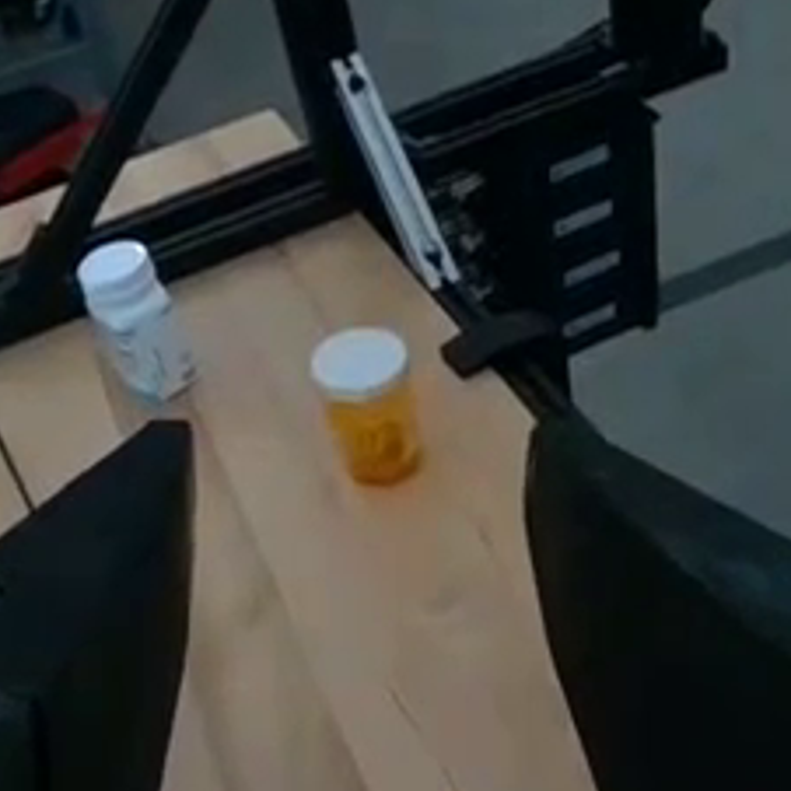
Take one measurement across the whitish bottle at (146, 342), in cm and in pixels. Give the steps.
Actual size ≈ 9.4 cm
Edge pixels: (99, 246), (174, 397)
Apparent size = √((174 − 99)² + (397 − 246)²) = 169 px
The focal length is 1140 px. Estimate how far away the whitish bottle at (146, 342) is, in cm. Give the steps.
Depth = focal length × actual size / apparent size = 1140 × 9.4 / 169 = 63.4 cm
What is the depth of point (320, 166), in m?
0.757
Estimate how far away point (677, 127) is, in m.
2.361
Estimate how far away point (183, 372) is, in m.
0.643
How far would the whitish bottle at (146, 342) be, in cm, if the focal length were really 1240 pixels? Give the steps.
Depth = focal length × actual size / apparent size = 1240 × 9.4 / 169 = 69.0 cm
